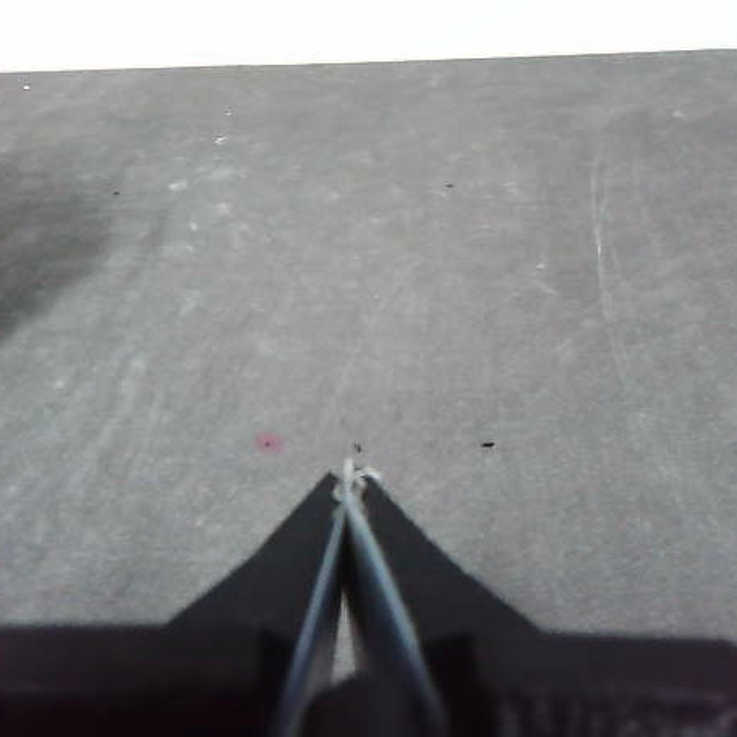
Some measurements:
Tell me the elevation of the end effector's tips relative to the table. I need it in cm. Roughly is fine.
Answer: 11
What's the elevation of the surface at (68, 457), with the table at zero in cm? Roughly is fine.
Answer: 0
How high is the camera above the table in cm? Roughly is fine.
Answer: 21
